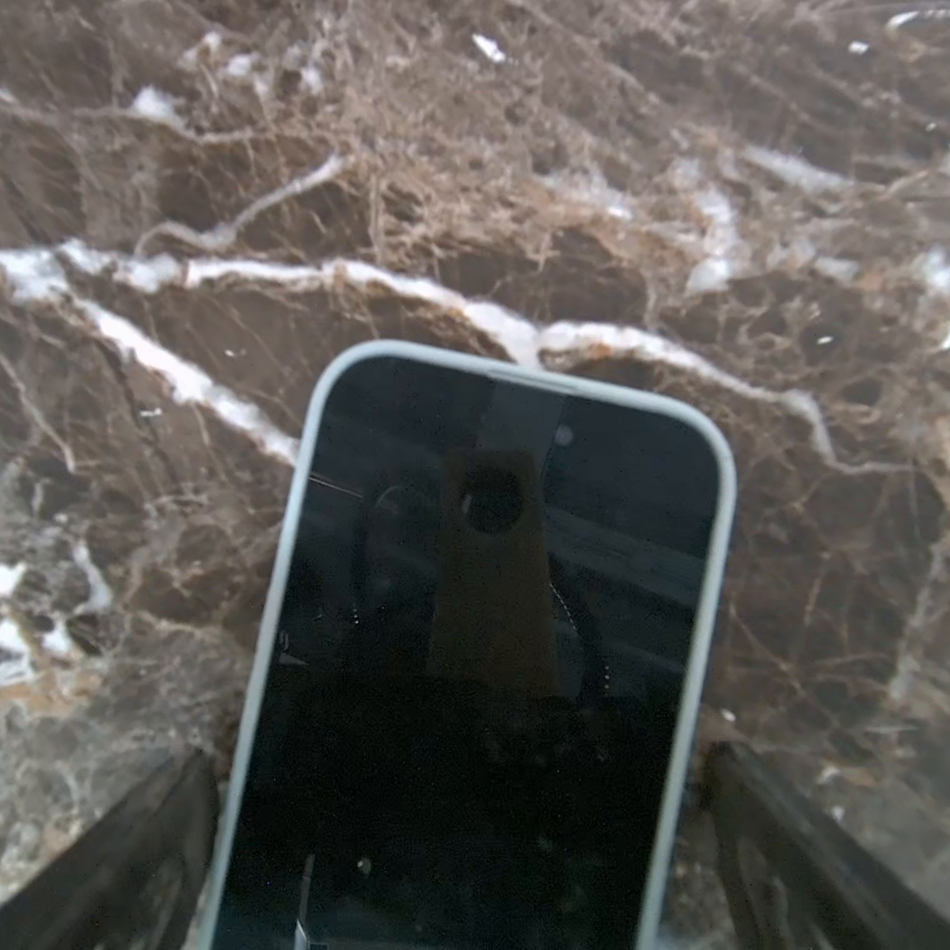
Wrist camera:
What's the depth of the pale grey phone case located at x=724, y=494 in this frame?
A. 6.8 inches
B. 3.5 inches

B

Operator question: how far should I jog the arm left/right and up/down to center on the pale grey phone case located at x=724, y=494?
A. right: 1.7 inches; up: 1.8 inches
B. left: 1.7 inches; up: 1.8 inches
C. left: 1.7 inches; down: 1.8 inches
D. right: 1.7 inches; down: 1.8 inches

A

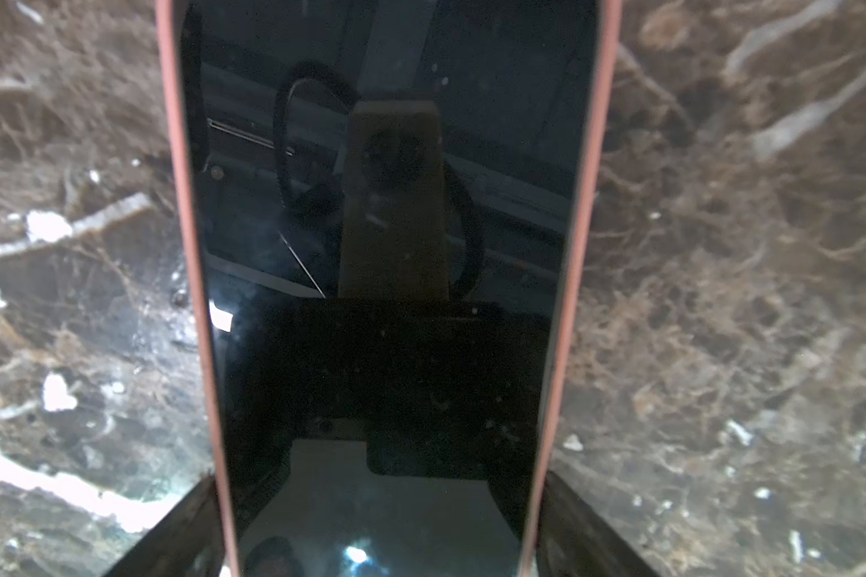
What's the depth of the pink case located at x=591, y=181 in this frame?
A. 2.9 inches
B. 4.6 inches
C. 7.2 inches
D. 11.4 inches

A

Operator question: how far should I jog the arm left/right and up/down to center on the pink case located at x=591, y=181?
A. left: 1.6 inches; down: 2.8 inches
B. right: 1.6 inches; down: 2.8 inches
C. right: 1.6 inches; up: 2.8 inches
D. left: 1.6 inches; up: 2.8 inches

C

